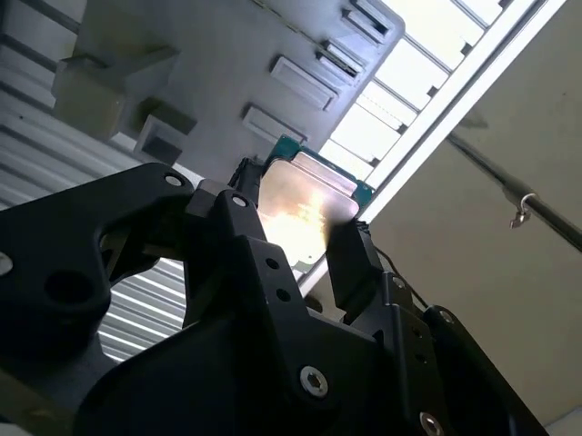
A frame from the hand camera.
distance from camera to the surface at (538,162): 124.6 centimetres
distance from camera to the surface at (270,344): 6.5 centimetres
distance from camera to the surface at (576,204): 133.9 centimetres
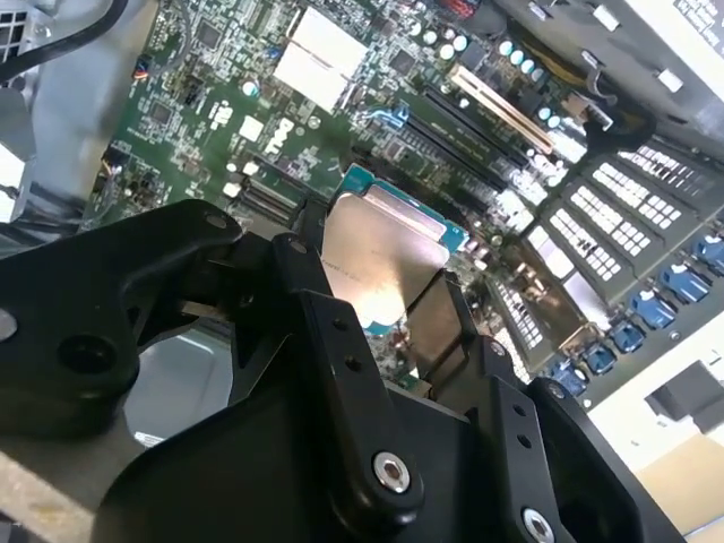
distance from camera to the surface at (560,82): 28.5 centimetres
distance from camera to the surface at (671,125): 23.4 centimetres
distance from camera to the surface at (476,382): 10.4 centimetres
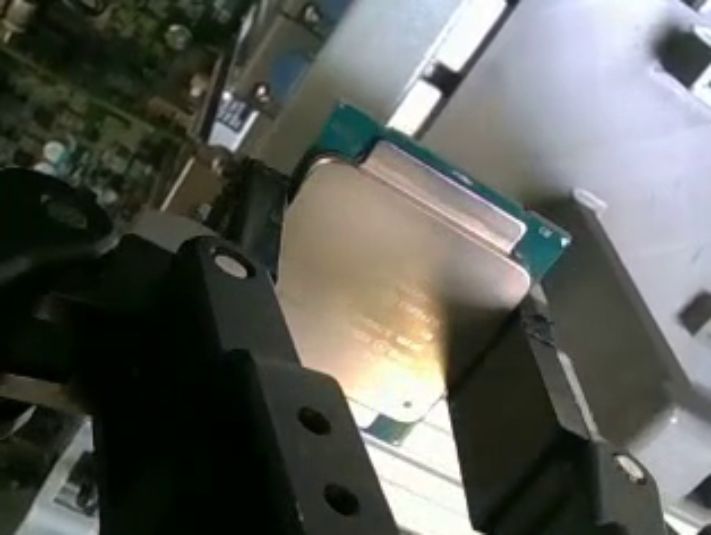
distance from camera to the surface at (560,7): 32.0 centimetres
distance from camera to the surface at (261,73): 19.7 centimetres
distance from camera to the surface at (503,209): 14.2 centimetres
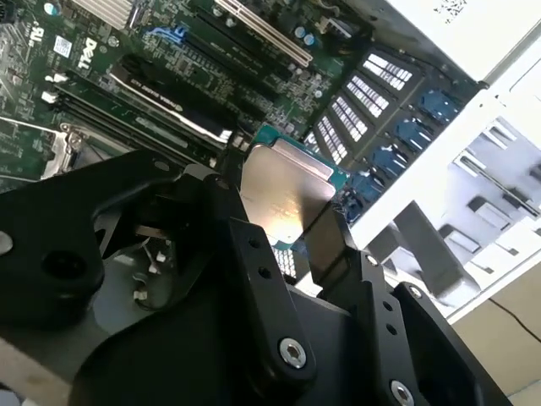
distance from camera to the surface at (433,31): 14.2 centimetres
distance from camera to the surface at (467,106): 15.5 centimetres
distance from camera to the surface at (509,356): 208.3 centimetres
